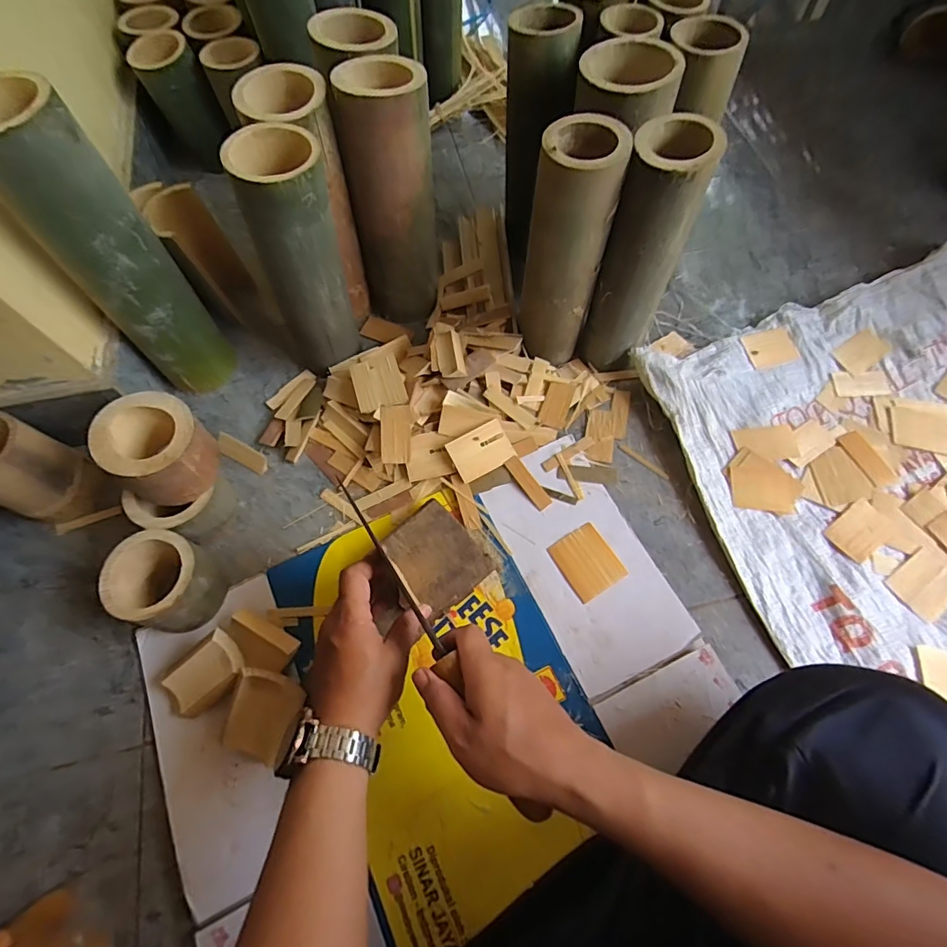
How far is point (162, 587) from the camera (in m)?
0.474
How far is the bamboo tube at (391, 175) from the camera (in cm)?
59.7
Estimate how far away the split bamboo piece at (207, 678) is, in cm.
47.9
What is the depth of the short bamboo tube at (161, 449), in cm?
49.8
